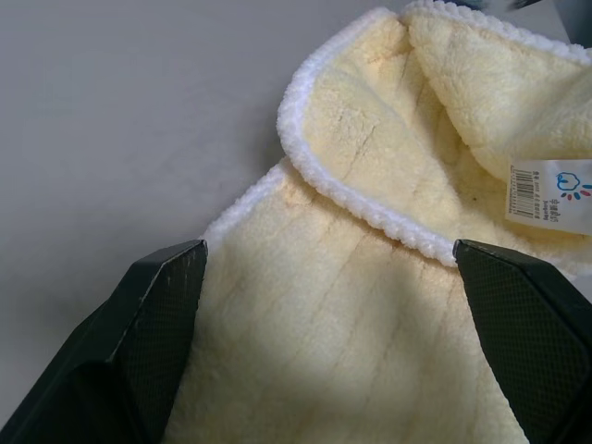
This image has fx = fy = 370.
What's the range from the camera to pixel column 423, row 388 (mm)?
Approx. 99 millimetres.

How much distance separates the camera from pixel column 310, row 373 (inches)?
Approx. 4 inches.

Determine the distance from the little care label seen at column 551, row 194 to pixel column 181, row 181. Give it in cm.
Approx. 14 centimetres.

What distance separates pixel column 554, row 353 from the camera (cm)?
Approx. 6 centimetres.

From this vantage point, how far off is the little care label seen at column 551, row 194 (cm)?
Approx. 13 centimetres.

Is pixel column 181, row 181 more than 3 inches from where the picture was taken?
Yes.

